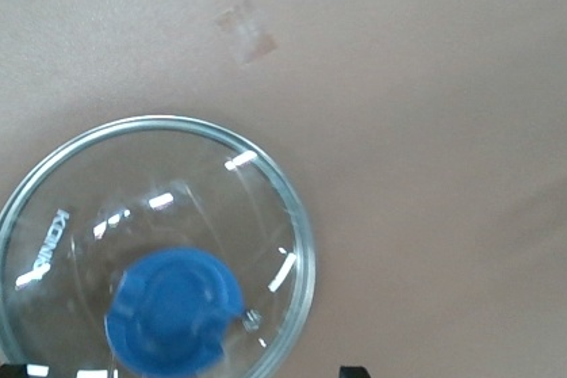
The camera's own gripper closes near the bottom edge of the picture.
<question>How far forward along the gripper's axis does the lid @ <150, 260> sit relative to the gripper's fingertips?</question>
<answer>About 6.7cm.</answer>
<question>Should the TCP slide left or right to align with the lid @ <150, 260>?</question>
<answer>Left.</answer>
